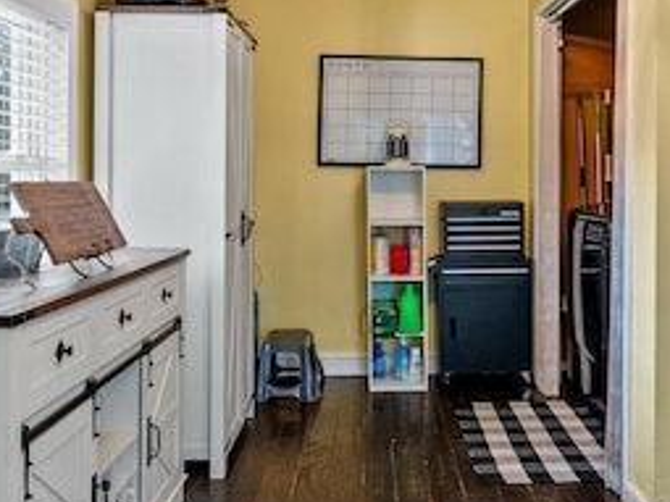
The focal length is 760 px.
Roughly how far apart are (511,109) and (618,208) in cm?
171

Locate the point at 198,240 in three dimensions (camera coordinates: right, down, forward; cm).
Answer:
(-53, -6, 311)

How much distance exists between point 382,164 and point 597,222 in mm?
1231

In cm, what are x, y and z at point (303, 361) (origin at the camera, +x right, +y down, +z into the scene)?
(-15, 56, 410)

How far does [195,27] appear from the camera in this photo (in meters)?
3.01

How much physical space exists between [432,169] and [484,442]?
1644 millimetres

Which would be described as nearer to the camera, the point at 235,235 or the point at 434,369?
the point at 235,235

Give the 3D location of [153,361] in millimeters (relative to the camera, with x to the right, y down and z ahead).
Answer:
(-578, 345, 2580)

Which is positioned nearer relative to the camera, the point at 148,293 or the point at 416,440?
the point at 148,293

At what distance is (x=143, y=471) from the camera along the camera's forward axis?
250cm

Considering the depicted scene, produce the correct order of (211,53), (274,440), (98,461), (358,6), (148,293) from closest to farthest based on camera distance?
(98,461)
(148,293)
(211,53)
(274,440)
(358,6)

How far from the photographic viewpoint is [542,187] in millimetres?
4145

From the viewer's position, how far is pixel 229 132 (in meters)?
3.16

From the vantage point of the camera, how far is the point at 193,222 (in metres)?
3.10

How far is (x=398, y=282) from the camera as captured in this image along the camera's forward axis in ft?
14.1

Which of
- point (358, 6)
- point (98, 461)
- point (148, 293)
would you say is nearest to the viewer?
point (98, 461)

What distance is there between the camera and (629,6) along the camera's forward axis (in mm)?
2593

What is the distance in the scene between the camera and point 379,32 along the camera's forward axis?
14.3ft

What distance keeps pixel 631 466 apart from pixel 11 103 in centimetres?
250

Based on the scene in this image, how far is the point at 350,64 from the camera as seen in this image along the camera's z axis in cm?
436

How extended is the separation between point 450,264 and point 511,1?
1590 mm

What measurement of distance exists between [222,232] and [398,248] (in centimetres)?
146

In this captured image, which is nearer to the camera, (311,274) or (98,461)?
(98,461)
